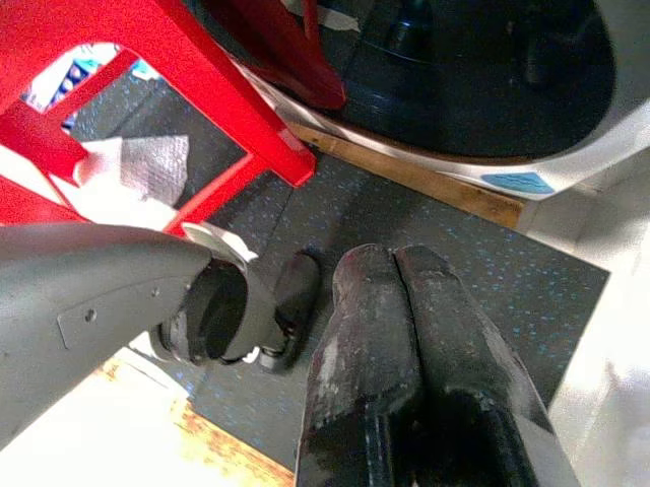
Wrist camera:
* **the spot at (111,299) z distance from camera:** 193 mm
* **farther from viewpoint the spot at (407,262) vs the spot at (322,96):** the spot at (322,96)
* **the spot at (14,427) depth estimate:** 157 mm
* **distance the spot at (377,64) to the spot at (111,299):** 508 mm
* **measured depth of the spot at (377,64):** 581 mm
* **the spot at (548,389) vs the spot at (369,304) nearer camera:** the spot at (369,304)
